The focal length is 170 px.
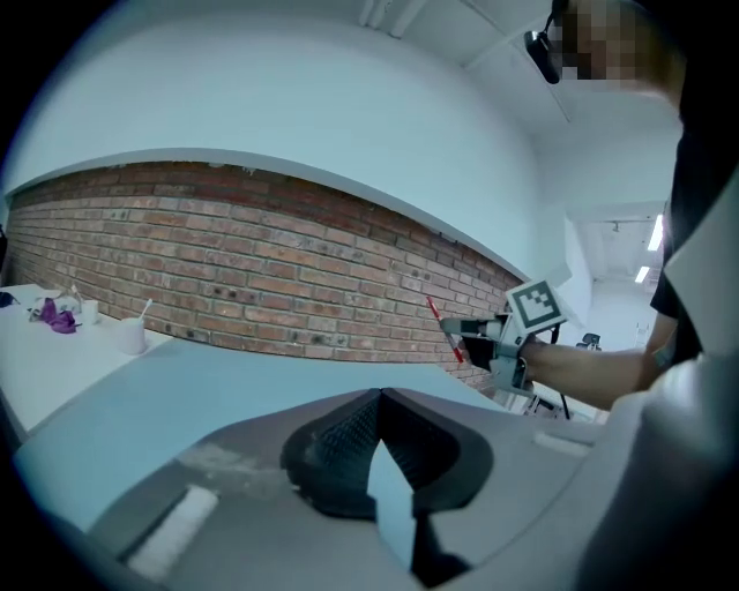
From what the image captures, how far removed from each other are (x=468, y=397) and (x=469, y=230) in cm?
68.7

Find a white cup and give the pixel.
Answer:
(132,336)

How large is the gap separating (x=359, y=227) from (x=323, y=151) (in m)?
0.297

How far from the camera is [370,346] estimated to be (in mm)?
720

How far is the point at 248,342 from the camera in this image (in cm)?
54.4

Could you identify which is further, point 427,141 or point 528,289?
point 427,141

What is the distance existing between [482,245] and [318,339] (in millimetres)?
845

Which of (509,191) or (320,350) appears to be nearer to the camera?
(320,350)

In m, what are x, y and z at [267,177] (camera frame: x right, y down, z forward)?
(-0.375, -0.441, 0.497)

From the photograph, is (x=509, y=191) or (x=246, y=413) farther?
(x=509, y=191)

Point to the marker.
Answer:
(434, 309)

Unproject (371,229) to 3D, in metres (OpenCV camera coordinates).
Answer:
(-0.001, -0.280, 0.665)

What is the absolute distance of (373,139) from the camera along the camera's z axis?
1.591 feet

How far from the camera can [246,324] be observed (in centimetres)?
53.7

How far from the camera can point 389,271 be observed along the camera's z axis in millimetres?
715

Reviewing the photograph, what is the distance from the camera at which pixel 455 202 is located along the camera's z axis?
2.101ft

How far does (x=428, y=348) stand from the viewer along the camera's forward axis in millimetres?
839

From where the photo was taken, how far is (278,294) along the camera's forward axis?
570mm

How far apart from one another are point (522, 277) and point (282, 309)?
56.15 inches
